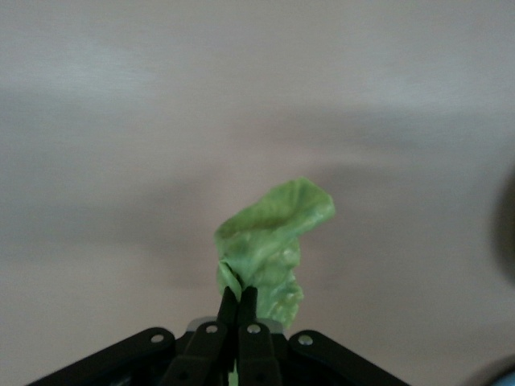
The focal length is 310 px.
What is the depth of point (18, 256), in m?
0.280
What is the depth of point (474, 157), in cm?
29.0
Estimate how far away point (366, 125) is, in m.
0.274
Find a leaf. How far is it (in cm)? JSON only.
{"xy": [273, 250], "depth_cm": 15.4}
